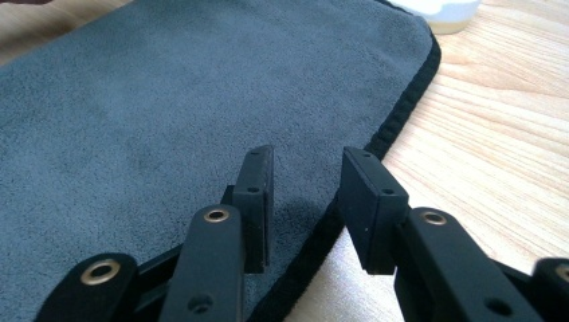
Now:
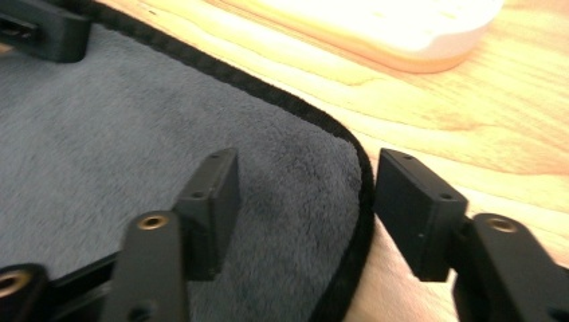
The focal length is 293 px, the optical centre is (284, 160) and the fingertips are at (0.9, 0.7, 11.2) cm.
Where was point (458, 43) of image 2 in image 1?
[459, 11]
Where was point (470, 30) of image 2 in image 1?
[467, 2]
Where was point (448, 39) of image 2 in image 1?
[453, 7]
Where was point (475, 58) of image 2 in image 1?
[469, 30]
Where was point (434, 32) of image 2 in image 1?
[443, 2]
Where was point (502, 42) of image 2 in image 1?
[487, 23]
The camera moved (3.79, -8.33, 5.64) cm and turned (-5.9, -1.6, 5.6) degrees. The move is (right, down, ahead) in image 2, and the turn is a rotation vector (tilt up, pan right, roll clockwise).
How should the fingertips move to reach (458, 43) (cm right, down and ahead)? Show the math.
In image 1: (459, 11)
Lens distortion: small
Without the rotation = (459, 11) rotated by (5.9, 1.6, -5.6) degrees = (464, -51)
Disparity in y = -51 - 43 = -94 px
Pixels from centre = -51 - 160 = -211 px
Depth = (focal length * move down - pixels from centre * move ahead) / disparity = (293 * (-8.33) - (-211) * 5.64) / (-94) = (-2440.69 - (-1190.04)) / (-94) = -1250.65 / (-94) = 13.3 cm
Right of the camera = (x - centre x) * depth / focal length = (458 - 284) * 13.3 / 293 = 7.9 cm
Down from the camera = (y - centre y) * depth / focal length = (43 - 160) * 13.3 / 293 = -5.3 cm
From the fingertips = (right, down, depth) - fingertips = (7.9, -5.3, 13.3) - (0.9, 0.7, 11.2) = (7.0, -6.0, 2.1) cm
Between the fingers? no
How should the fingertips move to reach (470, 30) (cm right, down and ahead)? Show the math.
In image 1: (467, 2)
Lens distortion: small
Without the rotation = (467, 2) rotated by (5.9, 1.6, -5.6) degrees = (472, -62)
Disparity in y = -62 - 30 = -92 px
Pixels from centre = -62 - 160 = -222 px
Depth = (focal length * move down - pixels from centre * move ahead) / disparity = (293 * (-8.33) - (-222) * 5.64) / (-92) = (-2440.69 - (-1252.08)) / (-92) = -1188.61 / (-92) = 12.9 cm
Right of the camera = (x - centre x) * depth / focal length = (470 - 284) * 12.9 / 293 = 8.2 cm
Down from the camera = (y - centre y) * depth / focal length = (30 - 160) * 12.9 / 293 = -5.7 cm
From the fingertips = (right, down, depth) - fingertips = (8.2, -5.7, 12.9) - (0.9, 0.7, 11.2) = (7.3, -6.4, 1.7) cm
Between the fingers? no
